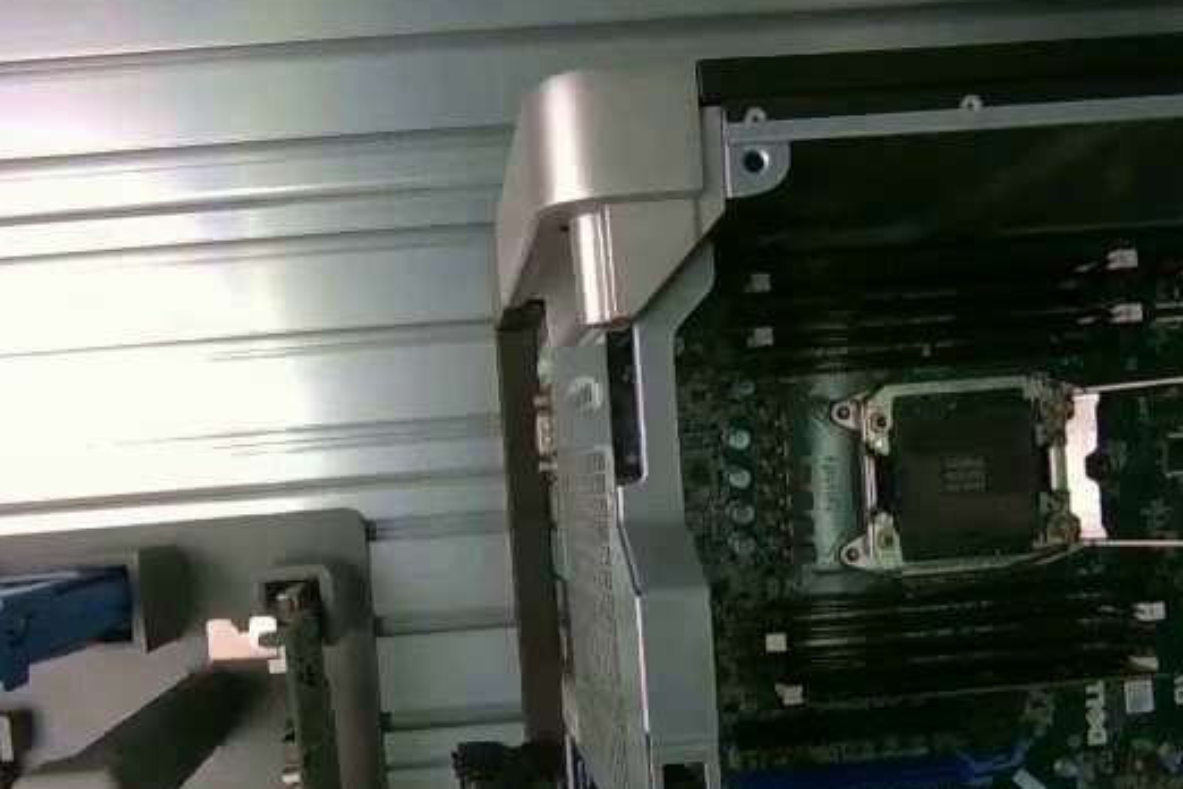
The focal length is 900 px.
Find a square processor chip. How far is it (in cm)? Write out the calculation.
Location: (968, 463)
Edge pixels: (962, 394), (971, 557)
Apparent size = sqrt((971 - 962)^2 + (557 - 394)^2) = 163 px
Real size ≈ 6.5 cm
Depth = focal length * real size / apparent size = 900 * 6.5 / 163 = 35.9 cm
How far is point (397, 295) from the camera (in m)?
0.366
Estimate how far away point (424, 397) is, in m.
0.367
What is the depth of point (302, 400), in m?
0.367
